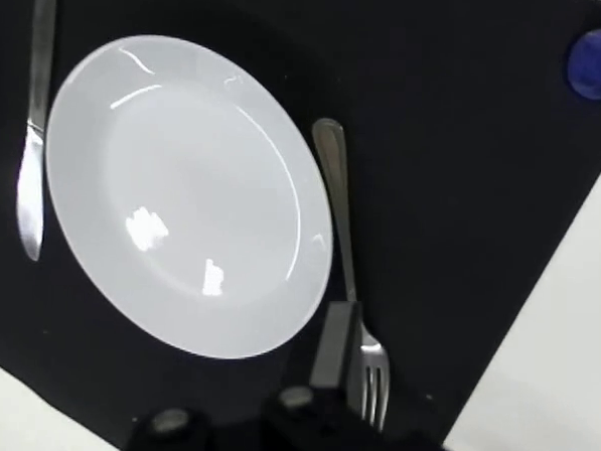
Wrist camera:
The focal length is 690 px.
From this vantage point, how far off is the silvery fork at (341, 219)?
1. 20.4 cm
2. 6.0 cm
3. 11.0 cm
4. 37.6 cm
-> 4
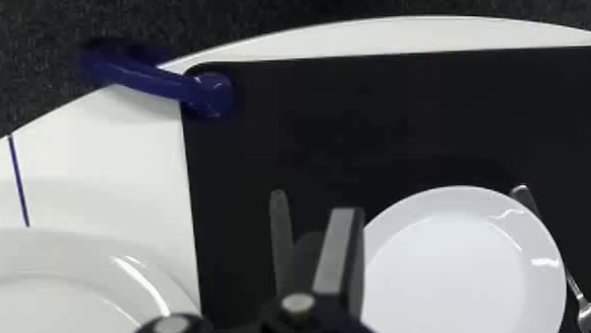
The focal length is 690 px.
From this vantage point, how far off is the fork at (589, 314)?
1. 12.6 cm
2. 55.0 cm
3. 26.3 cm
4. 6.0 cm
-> 2
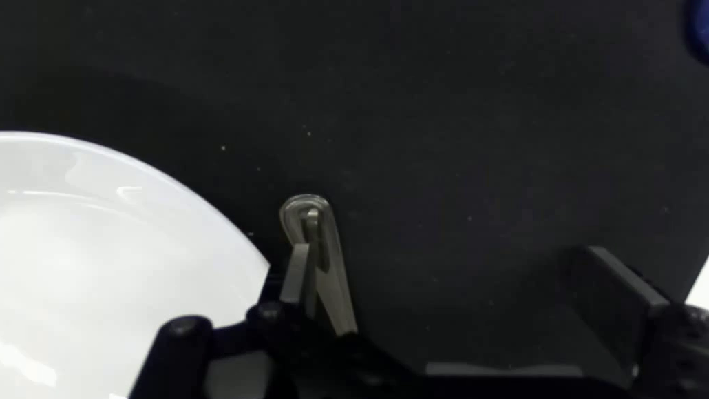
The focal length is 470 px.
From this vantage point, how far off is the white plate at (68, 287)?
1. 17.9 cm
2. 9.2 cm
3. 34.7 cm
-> 1
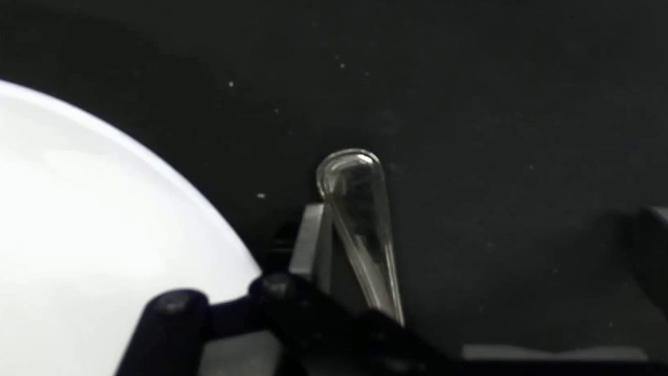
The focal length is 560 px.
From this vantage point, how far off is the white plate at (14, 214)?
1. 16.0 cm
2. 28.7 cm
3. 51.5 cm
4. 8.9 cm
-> 1
